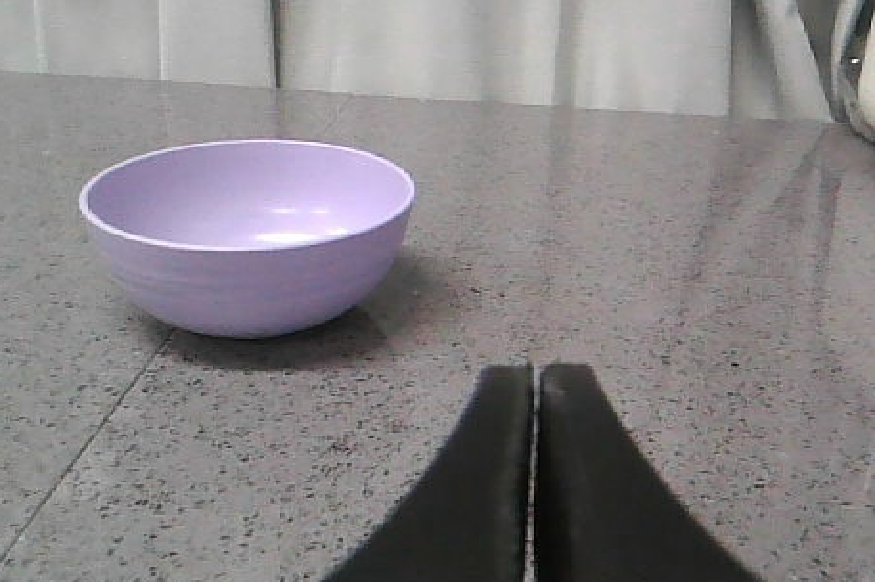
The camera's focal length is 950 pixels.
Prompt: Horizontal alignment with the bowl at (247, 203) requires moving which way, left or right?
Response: left

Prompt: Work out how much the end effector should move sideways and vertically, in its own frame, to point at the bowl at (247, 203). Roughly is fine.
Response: 14 centimeters to the left and 10 centimeters down

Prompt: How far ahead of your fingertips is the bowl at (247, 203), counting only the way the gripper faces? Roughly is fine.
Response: approx. 32 centimeters

